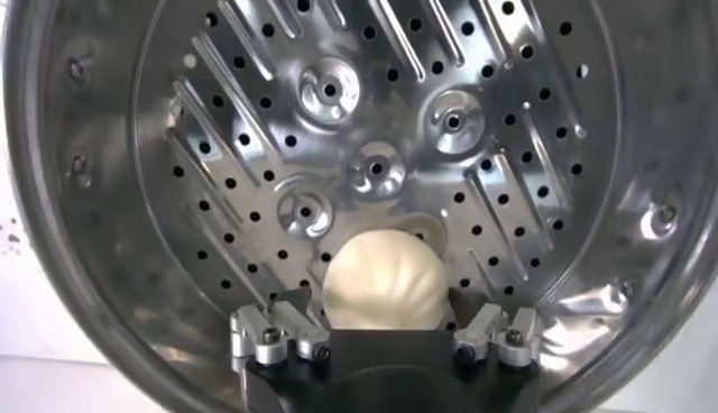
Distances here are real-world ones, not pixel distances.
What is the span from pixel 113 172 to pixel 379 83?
0.152 meters

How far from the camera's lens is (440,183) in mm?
226

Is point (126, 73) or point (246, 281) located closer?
point (126, 73)

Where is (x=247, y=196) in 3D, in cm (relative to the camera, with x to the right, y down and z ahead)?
(-7.1, -0.9, 22.9)

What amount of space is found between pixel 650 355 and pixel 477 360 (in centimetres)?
9.5

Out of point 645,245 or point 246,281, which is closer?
point 645,245

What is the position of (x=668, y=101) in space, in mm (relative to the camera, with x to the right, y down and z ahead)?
(145, -52, 176)

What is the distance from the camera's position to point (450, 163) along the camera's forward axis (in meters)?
0.222

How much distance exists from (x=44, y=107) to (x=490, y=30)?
21.1 centimetres

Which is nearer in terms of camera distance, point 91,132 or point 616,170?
point 91,132

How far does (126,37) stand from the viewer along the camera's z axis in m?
0.182

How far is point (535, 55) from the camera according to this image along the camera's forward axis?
0.668 ft

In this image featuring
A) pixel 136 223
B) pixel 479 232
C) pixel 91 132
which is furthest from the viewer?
pixel 479 232

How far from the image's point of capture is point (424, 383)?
13.3 cm

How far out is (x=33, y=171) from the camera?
14.9cm

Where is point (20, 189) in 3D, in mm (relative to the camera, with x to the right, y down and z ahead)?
(-137, -9, 148)

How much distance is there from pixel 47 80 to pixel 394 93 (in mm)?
158

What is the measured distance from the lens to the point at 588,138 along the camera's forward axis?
21.6 cm

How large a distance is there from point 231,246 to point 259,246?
0.059 feet

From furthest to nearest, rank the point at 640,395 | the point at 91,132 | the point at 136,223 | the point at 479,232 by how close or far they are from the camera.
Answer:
1. the point at 640,395
2. the point at 479,232
3. the point at 136,223
4. the point at 91,132

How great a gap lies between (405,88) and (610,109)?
117 mm

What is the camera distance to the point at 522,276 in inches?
9.54

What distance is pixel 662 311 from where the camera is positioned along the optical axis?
0.173 meters
